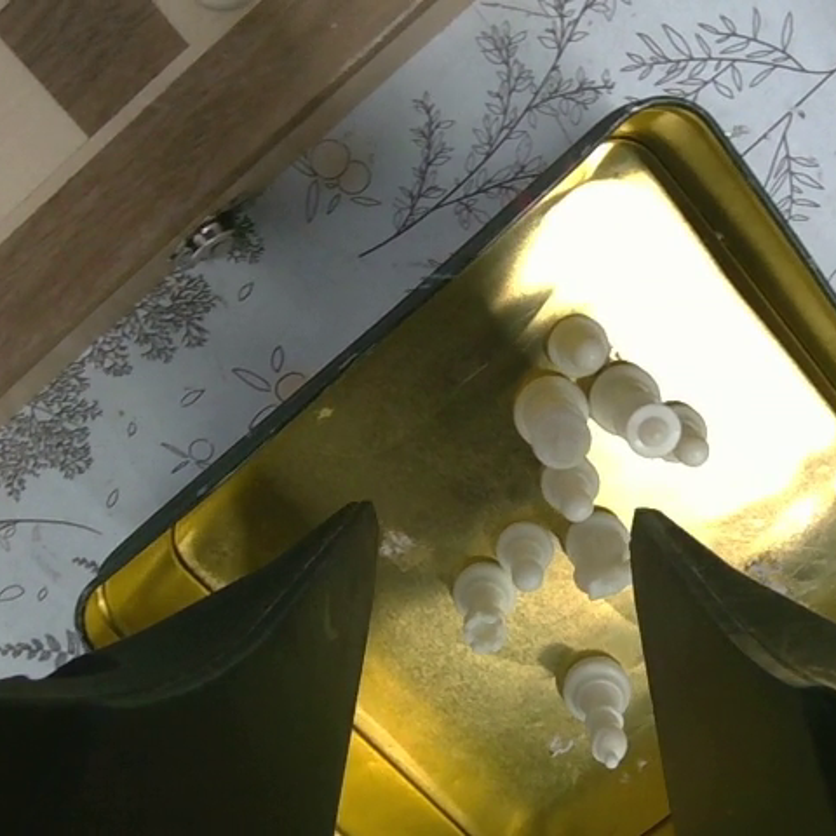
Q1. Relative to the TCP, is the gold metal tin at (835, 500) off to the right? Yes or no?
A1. yes

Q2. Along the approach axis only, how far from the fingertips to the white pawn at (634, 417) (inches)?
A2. 1.8 in

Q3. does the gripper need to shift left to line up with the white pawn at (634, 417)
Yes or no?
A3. no

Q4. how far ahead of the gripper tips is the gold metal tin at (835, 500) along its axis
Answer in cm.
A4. 3.8 cm

